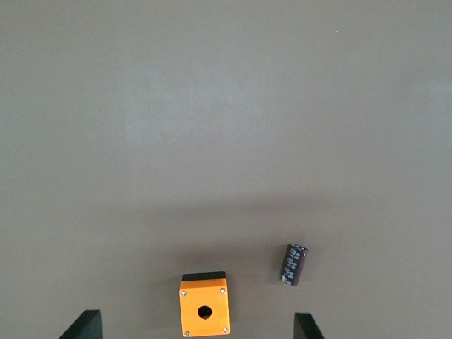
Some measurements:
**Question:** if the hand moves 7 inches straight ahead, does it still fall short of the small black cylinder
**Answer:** yes

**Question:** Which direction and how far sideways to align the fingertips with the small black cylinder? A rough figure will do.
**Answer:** right 5 inches

